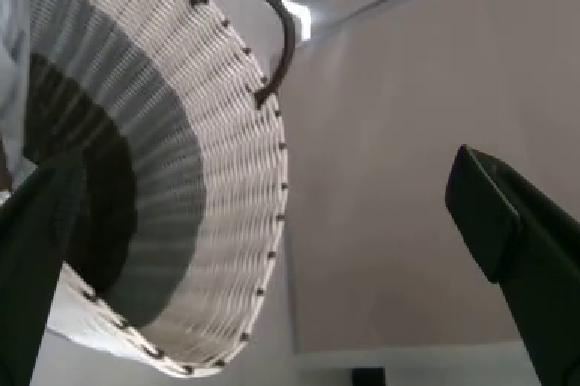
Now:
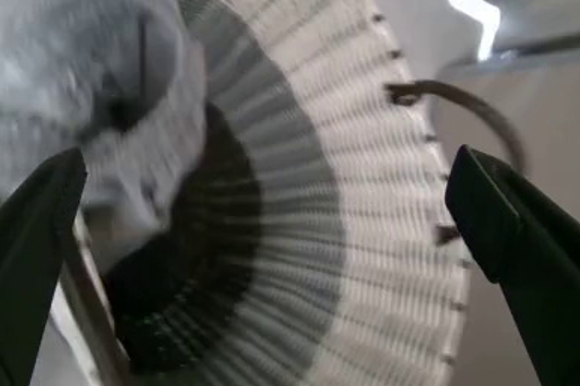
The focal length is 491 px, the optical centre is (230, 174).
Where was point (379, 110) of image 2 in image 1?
[190, 17]
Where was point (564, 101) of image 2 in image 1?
[365, 54]
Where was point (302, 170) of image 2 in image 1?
[154, 103]
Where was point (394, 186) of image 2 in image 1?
[219, 78]
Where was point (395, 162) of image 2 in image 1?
[214, 57]
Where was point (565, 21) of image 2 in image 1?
[355, 3]
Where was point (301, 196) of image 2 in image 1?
[159, 127]
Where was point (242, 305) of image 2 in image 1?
[134, 242]
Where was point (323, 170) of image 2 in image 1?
[169, 94]
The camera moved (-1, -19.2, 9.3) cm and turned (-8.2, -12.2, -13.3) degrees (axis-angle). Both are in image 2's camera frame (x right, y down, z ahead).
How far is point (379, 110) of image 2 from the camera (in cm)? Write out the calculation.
Match in image 1: (190, 17)
Lens distortion: small
Corrected for the turn = (190, 17) rotated by (8.2, 12.2, 13.3) degrees = (344, -60)
Parallax in y = -60 - 110 = -170 px
Pixels from centre = -60 - 174 = -234 px
Depth = (focal length × move down - pixels from centre × move ahead) / parallax = (491 × (-19.2) - (-234) × 9.3) / (-170) = (-9427.2 - (-2176.2)) / (-170) = -7251 / (-170) = 42.7 cm
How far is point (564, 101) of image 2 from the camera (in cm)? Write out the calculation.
Match in image 1: (365, 54)
Lens distortion: small
Corrected for the turn = (365, 54) rotated by (8.2, 12.2, 13.3) degrees = (532, 14)
Parallax in y = 14 - 101 = -87 px
Pixels from centre = 14 - 174 = -160 px
Depth = (focal length × move down - pixels from centre × move ahead) / parallax = (491 × (-19.2) - (-160) × 9.3) / (-87) = (-9427.2 - (-1488)) / (-87) = -7939.2 / (-87) = 91.3 cm
